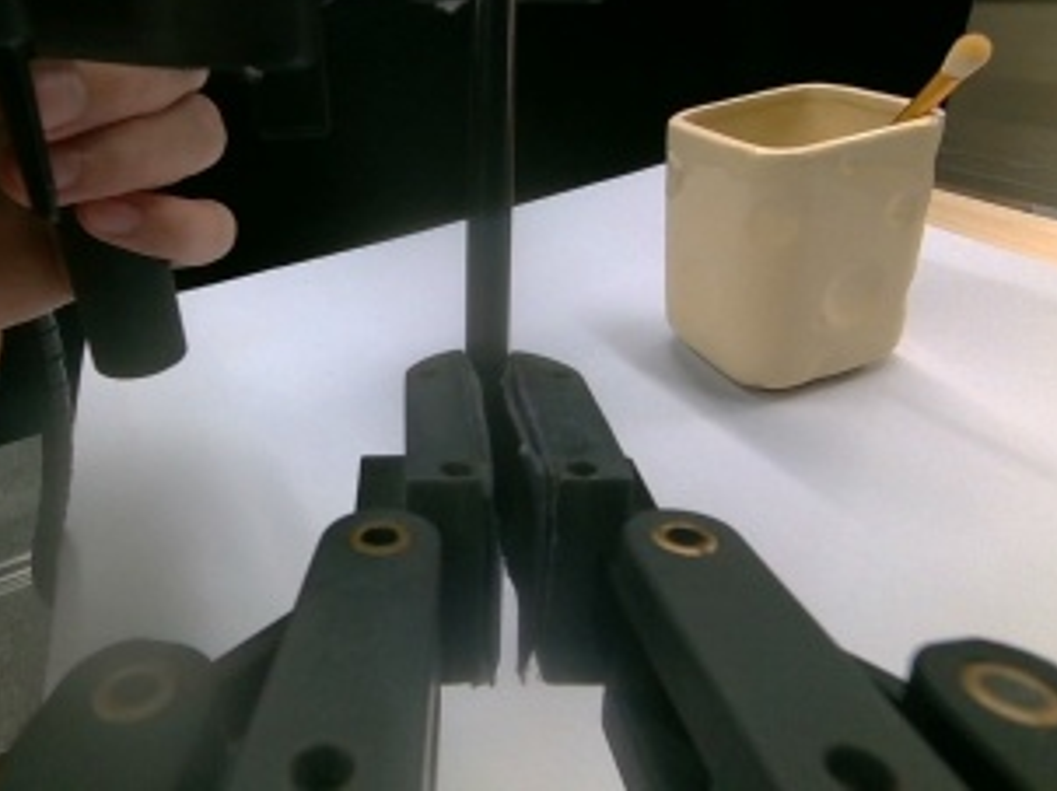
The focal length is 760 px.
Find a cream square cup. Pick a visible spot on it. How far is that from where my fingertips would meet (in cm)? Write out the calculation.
Where the fingertips would meet: pixel (479, 414), depth ≈ 11.2 cm
Cream square cup: pixel (799, 173), depth ≈ 27.6 cm
Forward = object depth - fingertip depth = 27.6 - 11.2 = 16.4 cm
Right of the fingertips ≈ 13.0 cm
Down from the fingertips ≈ -7.8 cm
Distance = √(forward² + right² + down²) = √(16.4² + 13.0² + (-7.8)²) = 22.3 cm
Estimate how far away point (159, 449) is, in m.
0.373
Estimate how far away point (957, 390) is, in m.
0.315
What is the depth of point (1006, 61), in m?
1.356
